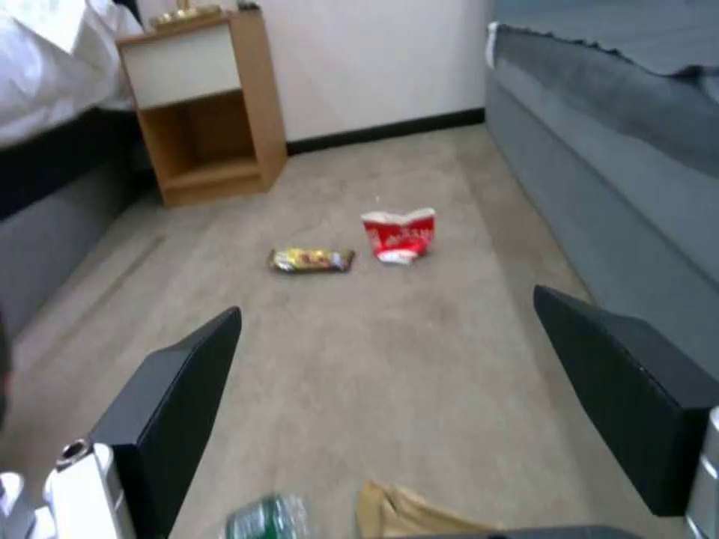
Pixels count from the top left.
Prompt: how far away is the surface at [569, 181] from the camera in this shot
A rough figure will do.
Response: Approx. 655 millimeters.

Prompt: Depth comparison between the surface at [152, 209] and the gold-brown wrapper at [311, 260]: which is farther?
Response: The surface at [152, 209].

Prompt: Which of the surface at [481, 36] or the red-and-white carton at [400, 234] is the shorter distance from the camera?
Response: The red-and-white carton at [400, 234].

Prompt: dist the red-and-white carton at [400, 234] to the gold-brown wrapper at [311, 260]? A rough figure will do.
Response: Approx. 209 millimeters.

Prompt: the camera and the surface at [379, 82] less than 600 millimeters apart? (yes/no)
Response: No.

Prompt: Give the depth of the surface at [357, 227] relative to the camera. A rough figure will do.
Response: Approx. 982 millimeters.

